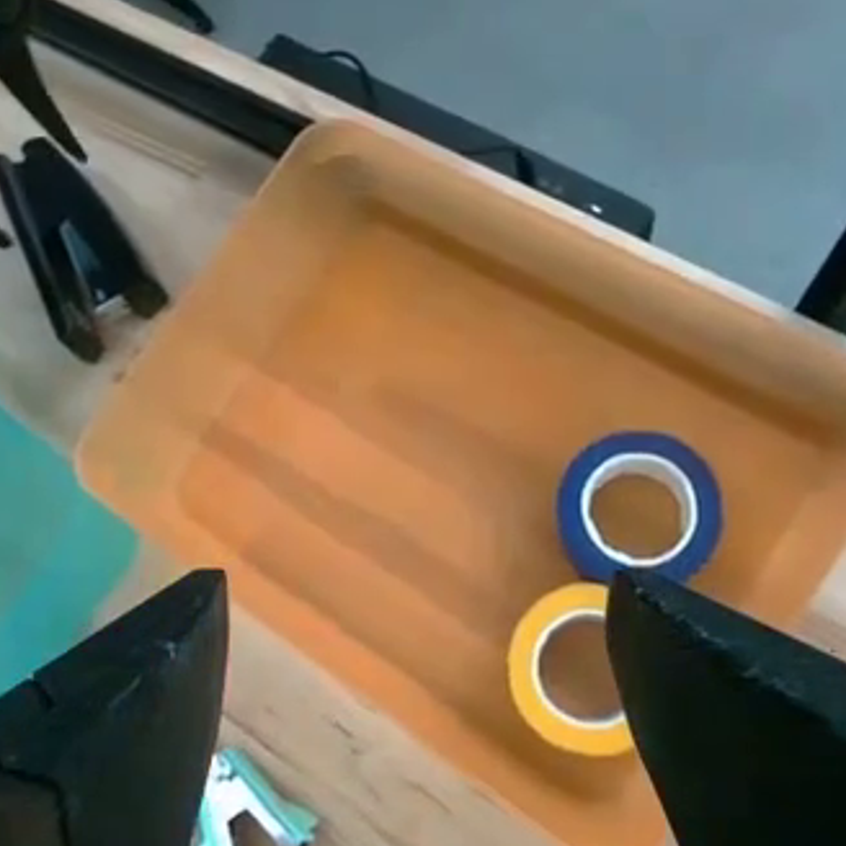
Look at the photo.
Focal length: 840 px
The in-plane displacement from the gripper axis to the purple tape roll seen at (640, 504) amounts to 10.8cm right and 8.3cm down.
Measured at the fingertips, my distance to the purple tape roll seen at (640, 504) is 25.8cm.
